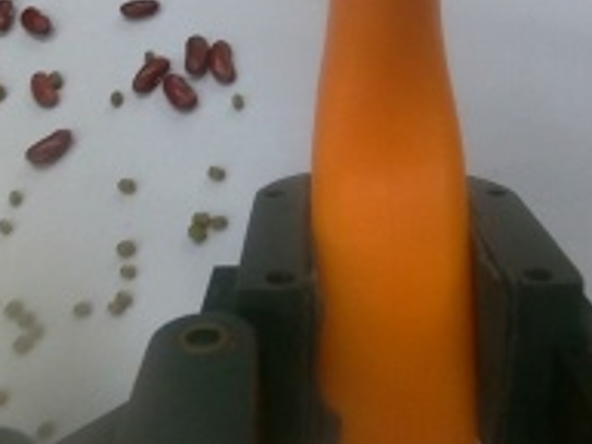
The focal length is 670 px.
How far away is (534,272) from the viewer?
3.02 inches

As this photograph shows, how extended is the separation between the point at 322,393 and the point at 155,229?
134mm

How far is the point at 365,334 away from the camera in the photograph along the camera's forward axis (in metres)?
0.083

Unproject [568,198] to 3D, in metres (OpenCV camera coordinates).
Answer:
(0.079, -0.007, 0.192)

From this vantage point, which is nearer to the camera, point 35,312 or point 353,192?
point 353,192

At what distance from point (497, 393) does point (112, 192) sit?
16.4cm

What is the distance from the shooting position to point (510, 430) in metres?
0.079

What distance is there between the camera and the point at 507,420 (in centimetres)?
7.8

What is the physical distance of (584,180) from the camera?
0.634 ft

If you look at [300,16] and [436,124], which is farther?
[300,16]

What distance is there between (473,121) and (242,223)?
0.079 meters

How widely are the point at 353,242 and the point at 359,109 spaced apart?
0.054 feet

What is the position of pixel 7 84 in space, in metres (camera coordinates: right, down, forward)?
(-0.105, -0.051, 0.246)

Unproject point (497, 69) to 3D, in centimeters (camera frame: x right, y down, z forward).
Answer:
(6.6, -5.0, 21.5)

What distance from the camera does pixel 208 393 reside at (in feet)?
0.208

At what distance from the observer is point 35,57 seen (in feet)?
0.822

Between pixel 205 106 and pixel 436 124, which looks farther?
pixel 205 106

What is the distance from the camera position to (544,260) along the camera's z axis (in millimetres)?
78

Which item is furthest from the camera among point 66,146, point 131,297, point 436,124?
point 66,146

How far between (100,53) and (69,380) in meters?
0.119

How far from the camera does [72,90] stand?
240mm

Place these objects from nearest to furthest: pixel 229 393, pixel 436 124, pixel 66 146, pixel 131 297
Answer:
pixel 229 393
pixel 436 124
pixel 131 297
pixel 66 146

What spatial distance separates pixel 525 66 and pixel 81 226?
152 millimetres
